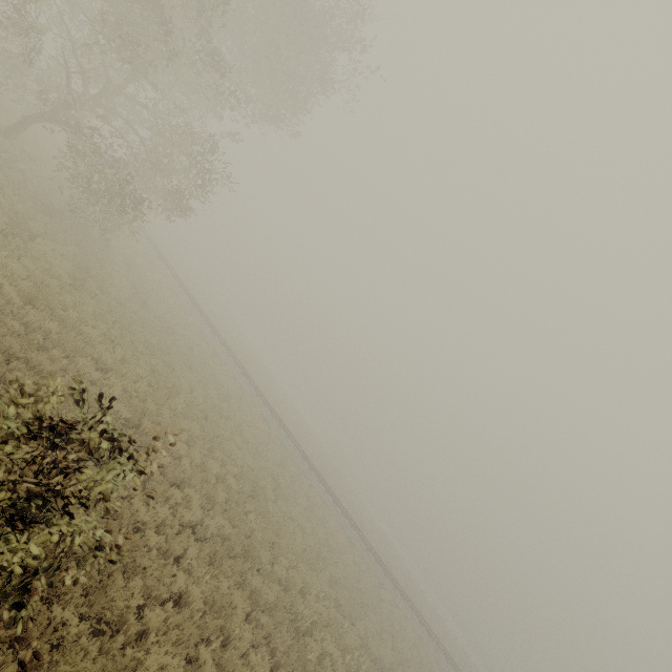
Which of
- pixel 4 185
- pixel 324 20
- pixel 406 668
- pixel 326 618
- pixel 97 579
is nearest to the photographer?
pixel 97 579

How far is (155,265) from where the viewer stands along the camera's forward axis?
2805cm

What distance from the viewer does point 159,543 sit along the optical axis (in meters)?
7.52

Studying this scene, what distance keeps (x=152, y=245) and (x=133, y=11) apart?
2144 centimetres

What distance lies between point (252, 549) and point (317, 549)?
718 centimetres

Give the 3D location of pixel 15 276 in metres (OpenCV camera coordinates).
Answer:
(-8.83, -1.63, 9.25)

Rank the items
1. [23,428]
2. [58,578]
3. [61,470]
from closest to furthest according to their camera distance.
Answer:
[23,428] → [61,470] → [58,578]

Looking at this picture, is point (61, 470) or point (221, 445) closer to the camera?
point (61, 470)

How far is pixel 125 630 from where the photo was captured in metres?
5.68

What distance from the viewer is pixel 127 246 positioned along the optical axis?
2267 centimetres

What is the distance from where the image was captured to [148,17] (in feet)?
38.2

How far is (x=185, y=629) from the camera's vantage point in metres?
6.27

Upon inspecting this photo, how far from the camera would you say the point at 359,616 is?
47.9 feet

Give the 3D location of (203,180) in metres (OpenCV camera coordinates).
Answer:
(-6.63, -7.79, 16.78)

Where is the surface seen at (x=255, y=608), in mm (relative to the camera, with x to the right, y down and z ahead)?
(-2146, 7279, 8977)

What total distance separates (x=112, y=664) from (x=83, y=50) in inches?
766

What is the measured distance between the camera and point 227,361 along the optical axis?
27.5 meters

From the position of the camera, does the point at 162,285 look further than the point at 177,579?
Yes

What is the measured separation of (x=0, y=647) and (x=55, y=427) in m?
2.90

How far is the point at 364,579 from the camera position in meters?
20.7

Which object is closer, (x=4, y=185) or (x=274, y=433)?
(x=4, y=185)
